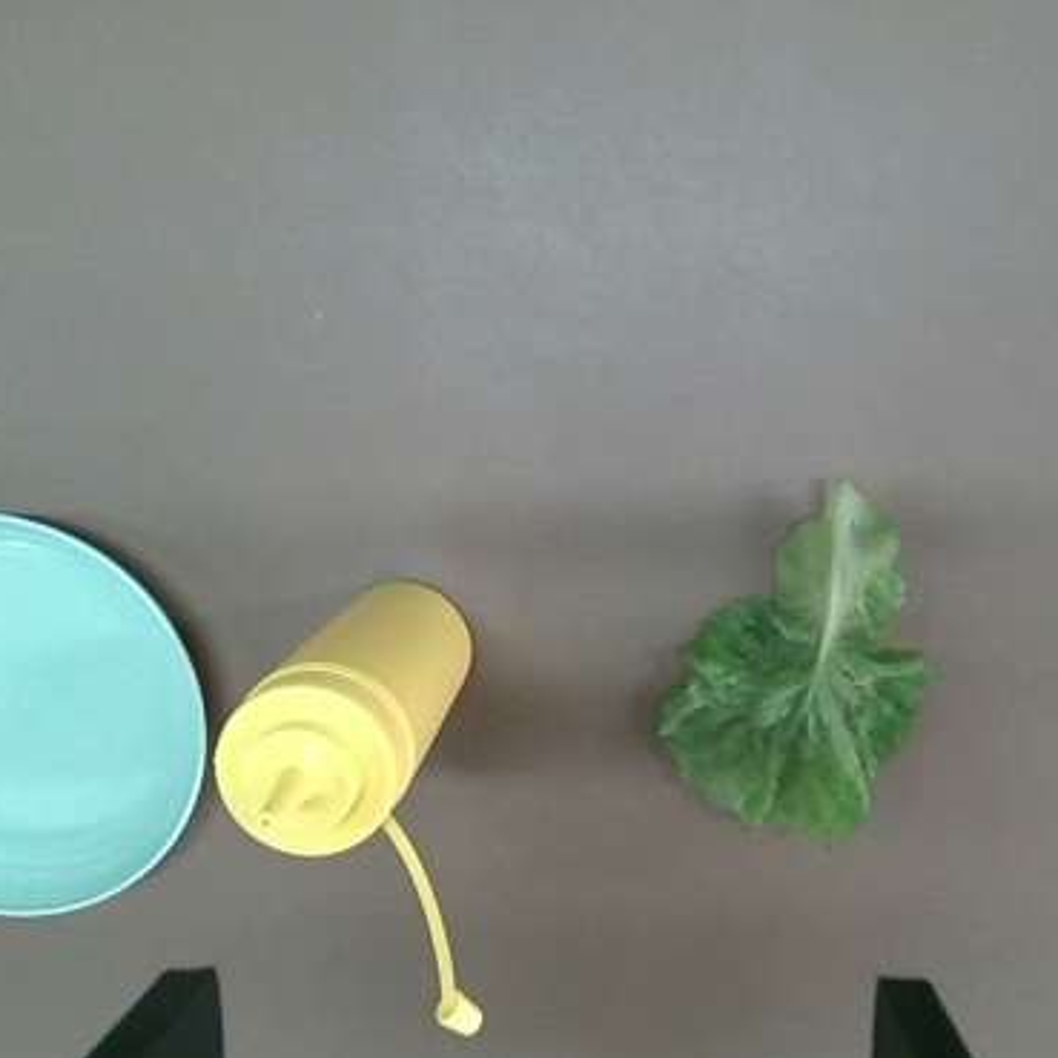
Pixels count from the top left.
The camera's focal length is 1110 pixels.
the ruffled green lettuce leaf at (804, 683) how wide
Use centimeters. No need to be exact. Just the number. 14
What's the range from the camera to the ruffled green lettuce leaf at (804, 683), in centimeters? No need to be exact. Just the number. 51
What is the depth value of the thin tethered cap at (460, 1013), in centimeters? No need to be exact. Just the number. 34
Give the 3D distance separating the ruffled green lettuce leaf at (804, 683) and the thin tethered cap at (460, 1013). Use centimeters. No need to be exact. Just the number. 24
